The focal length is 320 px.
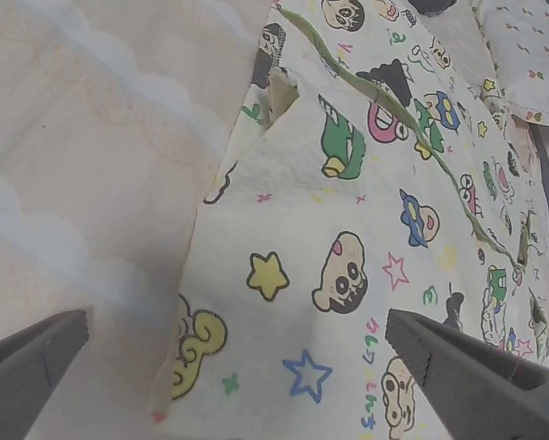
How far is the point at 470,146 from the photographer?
1.084 feet

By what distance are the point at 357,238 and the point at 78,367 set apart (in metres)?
0.15

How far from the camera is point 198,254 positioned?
126mm

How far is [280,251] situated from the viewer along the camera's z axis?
0.15 metres

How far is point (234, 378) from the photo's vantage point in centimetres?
12.6

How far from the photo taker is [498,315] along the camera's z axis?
0.31 meters

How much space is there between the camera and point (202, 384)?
11.6cm

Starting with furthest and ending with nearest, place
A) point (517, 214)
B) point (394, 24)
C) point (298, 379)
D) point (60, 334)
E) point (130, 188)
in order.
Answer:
point (517, 214)
point (394, 24)
point (298, 379)
point (130, 188)
point (60, 334)

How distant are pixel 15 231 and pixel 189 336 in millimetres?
72

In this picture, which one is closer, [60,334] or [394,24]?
[60,334]

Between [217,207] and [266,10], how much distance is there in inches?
5.63

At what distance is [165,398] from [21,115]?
0.384ft

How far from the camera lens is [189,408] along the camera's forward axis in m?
0.11

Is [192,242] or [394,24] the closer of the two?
[192,242]

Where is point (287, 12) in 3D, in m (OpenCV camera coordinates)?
(0.012, -0.141, 0.190)

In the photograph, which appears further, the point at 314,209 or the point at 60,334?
the point at 314,209

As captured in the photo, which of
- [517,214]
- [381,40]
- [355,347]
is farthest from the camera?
[517,214]

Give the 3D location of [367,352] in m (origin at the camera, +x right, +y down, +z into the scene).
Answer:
(0.052, 0.074, 0.174)

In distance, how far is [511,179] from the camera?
1.369 ft

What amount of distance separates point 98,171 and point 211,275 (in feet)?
0.20

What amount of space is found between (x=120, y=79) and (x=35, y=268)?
3.24 inches

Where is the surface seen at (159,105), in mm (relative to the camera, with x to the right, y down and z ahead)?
(-49, -49, 126)

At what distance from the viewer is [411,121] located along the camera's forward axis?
221 mm
